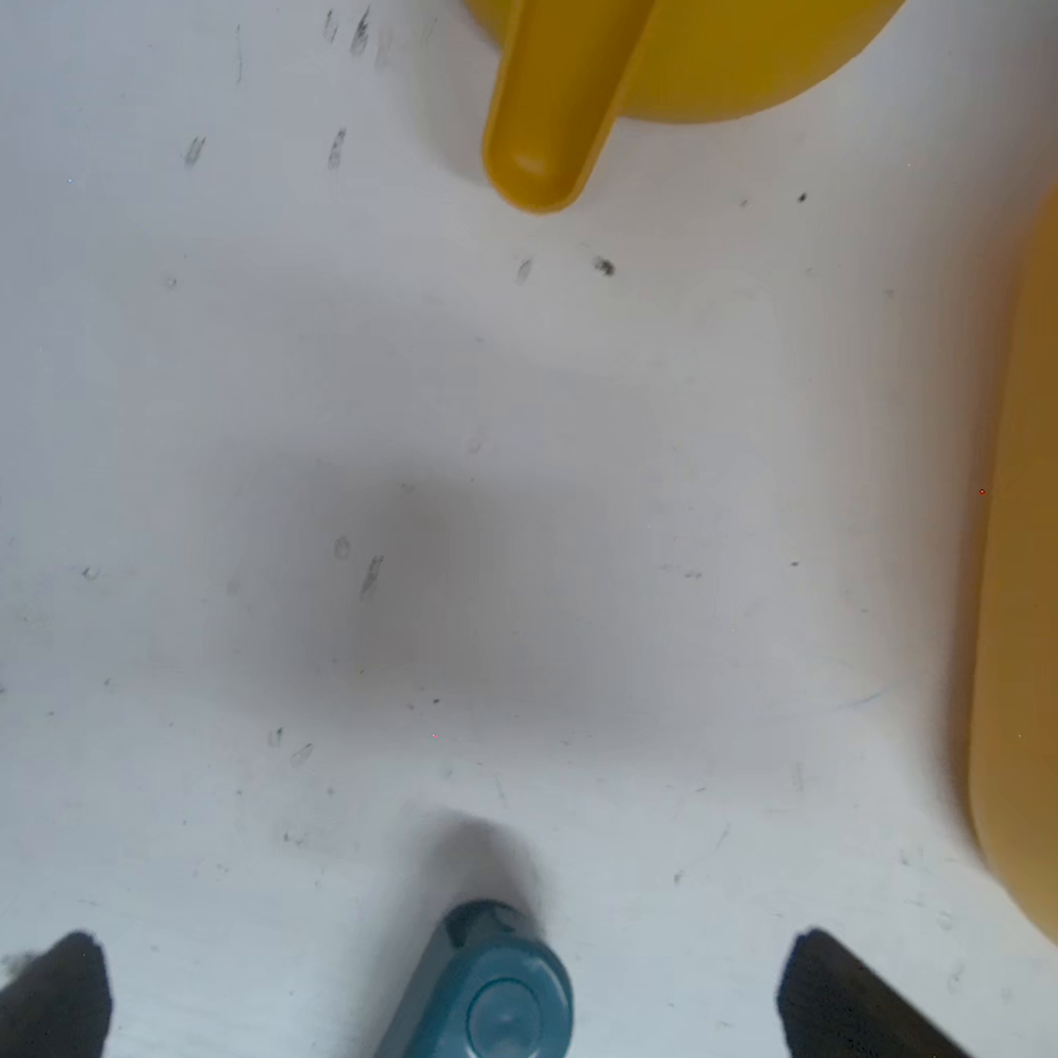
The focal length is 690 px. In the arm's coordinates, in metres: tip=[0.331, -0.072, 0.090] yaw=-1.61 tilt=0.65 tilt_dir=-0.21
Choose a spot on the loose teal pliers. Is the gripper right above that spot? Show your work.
Loose teal pliers: at (485, 1036)
Going straight down, the gripper lands at: (402, 848)
Offset right in the image ≈ 0.015 m
Offset up in the image ≈ -0.030 m
Image right, in the arm's axes = (cos(yaw), sin(yaw)) = (cos(-1.61), sin(-1.61)) = (-0.039, -0.999)
Image up, in the arm's axes = (-sin(yaw), cos(yaw)) = (0.999, -0.039)
Move = offset right × image right + offset up × image up = 0.015 × (-0.039, -0.999) + (-0.030) × (0.999, -0.039) = (-0.031, -0.014) m
New position = tip + move = (0.331, -0.072) + (-0.031, -0.014) = (0.300, -0.086) m
Distance to move = √((-0.031)² + (-0.014)²) = 0.034 m
Lined up (within 0.02 m)? 0.034 ≥ 0.02, so no
